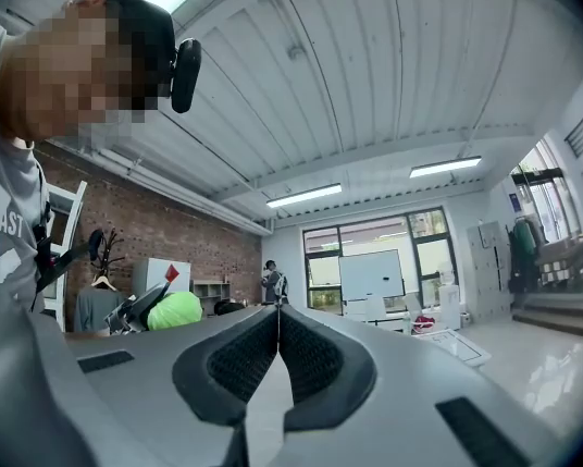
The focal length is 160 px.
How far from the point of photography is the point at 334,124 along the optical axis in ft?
5.232

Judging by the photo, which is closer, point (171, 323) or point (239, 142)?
point (171, 323)

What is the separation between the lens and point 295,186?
9.384 feet

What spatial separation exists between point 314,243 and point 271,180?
7.756 ft

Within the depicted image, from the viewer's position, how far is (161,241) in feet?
6.370

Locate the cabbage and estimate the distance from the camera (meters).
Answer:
(177,308), 0.220 meters

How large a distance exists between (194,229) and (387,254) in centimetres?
360.5

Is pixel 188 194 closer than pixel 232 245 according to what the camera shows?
Yes

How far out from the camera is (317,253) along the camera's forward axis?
4214 mm

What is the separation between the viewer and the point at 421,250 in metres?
3.246

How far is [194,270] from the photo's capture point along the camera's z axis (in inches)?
94.46

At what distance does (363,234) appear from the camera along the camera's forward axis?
12.762ft

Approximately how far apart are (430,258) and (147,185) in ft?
17.549

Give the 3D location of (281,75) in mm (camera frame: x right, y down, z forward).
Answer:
(-61, -1320, 1046)

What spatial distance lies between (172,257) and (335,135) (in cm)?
276.5

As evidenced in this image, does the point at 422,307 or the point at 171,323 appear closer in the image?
the point at 171,323

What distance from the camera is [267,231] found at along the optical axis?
4.056 metres

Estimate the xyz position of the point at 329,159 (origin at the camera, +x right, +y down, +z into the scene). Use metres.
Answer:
(0.518, -0.993, 2.088)
